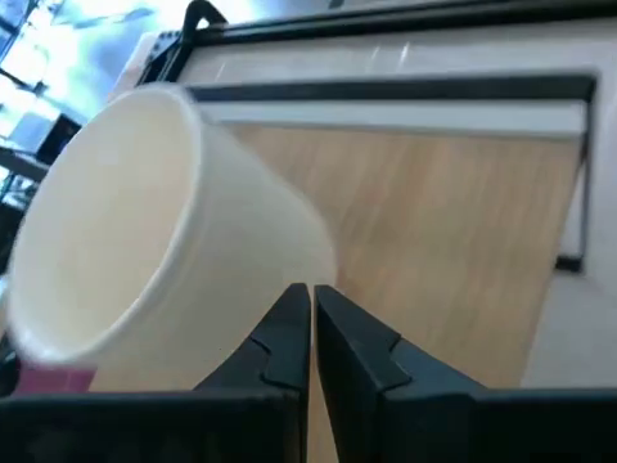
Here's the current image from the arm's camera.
Depth-wise, the point at column 507, row 138 exceeds the point at column 211, row 353 by 5 centimetres.
The depth of the point at column 100, row 320 is 12 centimetres.
A straight line from the point at column 504, row 207 to the point at column 330, row 404 would be 10 centimetres long.
The point at column 564, row 28 lies at roughly 34 centimetres from the camera.
Between the point at column 564, row 28 and the point at column 211, row 353, the distance is 37 centimetres.
Of the point at column 504, row 207 and the point at column 330, row 404, the lower depth value goes to the point at column 330, row 404.
The distance from the camera to the point at column 229, row 322 is 11 centimetres.
